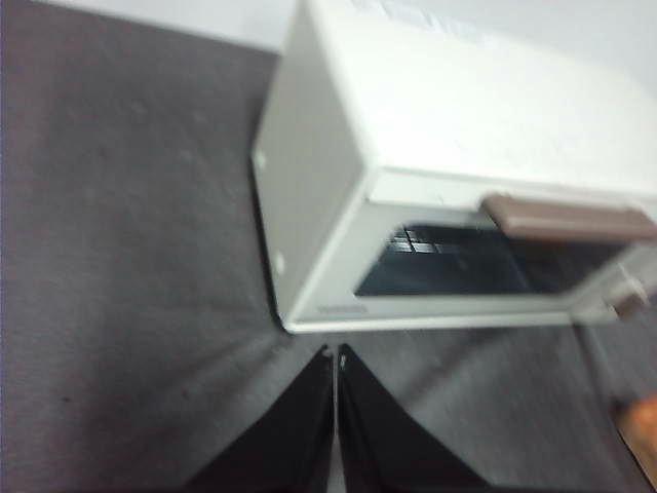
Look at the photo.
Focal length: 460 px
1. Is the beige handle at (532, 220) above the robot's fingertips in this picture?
Yes.
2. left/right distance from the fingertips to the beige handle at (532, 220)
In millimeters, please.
Should be 111 millimeters to the right.
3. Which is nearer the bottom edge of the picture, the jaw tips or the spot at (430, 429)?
The spot at (430, 429) is closer to the bottom edge than the jaw tips.
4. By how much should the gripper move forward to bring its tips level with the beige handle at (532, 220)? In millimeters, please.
Approx. 150 millimeters.
